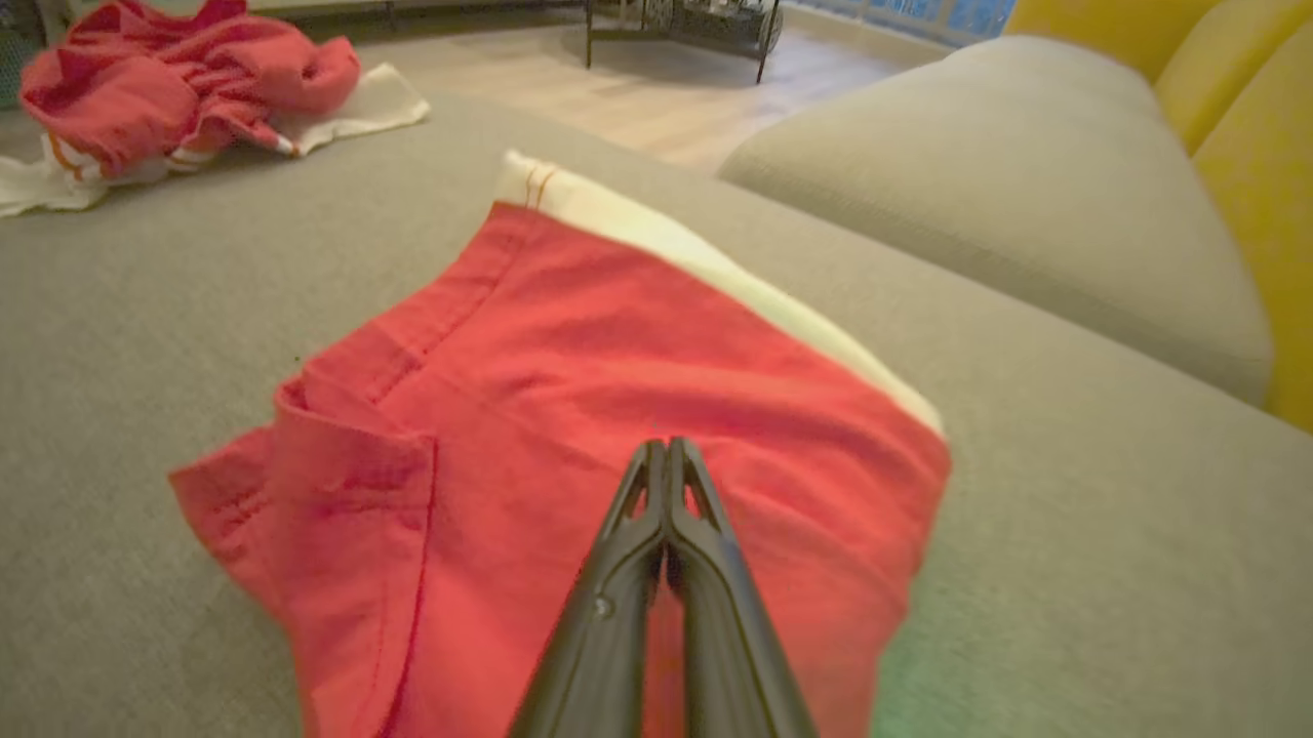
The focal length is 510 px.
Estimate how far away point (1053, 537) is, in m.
0.164
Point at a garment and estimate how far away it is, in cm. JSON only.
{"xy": [617, 339], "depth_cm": 13.7}
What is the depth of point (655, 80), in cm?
192.5
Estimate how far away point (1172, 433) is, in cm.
21.6
